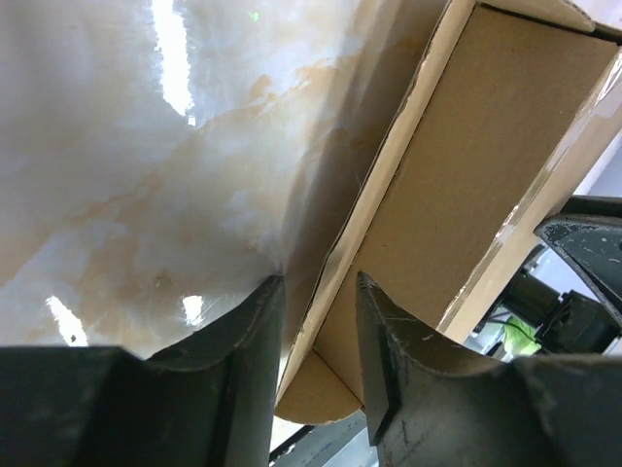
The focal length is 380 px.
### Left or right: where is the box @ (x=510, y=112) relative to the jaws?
right

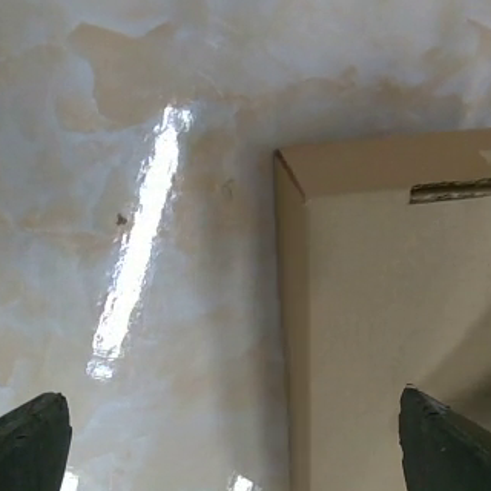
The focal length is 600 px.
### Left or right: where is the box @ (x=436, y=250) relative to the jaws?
right

